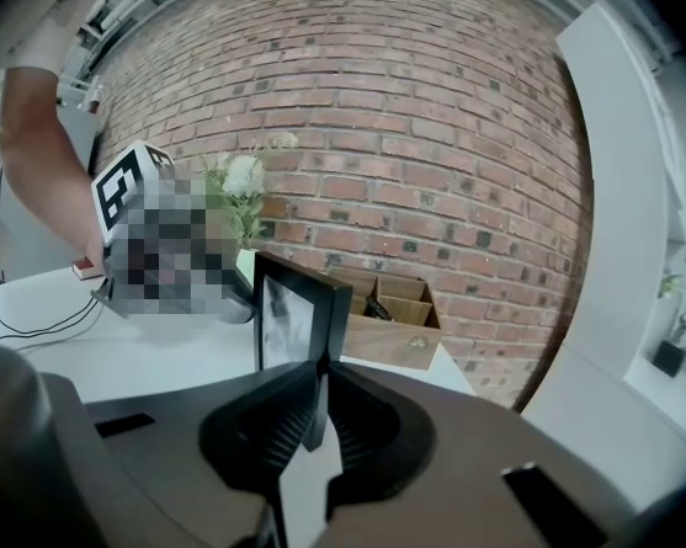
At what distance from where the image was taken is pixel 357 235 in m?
0.43

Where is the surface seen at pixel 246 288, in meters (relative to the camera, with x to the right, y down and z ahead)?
(-0.103, 0.016, 0.184)

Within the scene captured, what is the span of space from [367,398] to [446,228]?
43.8 cm

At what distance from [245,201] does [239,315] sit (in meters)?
0.26

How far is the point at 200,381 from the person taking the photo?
0.532ft

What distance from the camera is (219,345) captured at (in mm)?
233

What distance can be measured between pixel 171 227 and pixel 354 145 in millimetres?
404

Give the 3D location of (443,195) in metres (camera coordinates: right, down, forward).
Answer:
(0.237, -0.182, 0.394)

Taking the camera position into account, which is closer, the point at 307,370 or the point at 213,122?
the point at 307,370

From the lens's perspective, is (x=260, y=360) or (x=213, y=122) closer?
(x=260, y=360)

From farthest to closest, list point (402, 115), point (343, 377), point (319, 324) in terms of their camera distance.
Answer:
point (402, 115)
point (319, 324)
point (343, 377)

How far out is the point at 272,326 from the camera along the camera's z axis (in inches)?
6.05

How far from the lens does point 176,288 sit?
4.86 inches

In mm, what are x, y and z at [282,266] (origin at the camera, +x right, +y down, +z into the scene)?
(-45, -6, 136)

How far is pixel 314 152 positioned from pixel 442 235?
1.178ft

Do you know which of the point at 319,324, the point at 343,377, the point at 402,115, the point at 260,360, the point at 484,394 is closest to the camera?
the point at 343,377

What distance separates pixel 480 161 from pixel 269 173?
1.725 ft

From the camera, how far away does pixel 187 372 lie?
0.17 meters

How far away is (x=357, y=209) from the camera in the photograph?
41.5 centimetres

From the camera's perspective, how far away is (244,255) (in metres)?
0.33

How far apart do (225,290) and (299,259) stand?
0.30 meters

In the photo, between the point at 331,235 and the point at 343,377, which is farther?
the point at 331,235

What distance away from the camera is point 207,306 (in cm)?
13.7
